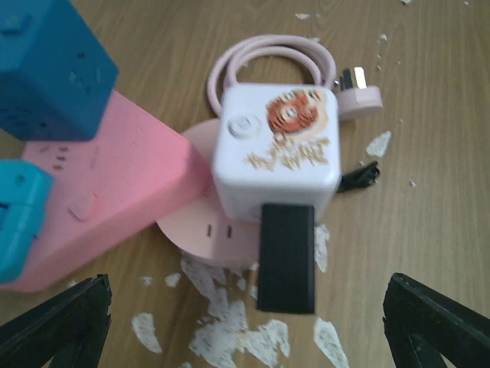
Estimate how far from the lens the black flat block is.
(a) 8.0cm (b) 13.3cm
(b) 13.3cm

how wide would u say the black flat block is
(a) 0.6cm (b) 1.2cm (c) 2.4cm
(c) 2.4cm

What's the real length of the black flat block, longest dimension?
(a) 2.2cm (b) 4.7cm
(b) 4.7cm

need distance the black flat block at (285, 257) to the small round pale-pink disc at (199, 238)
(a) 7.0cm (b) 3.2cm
(a) 7.0cm

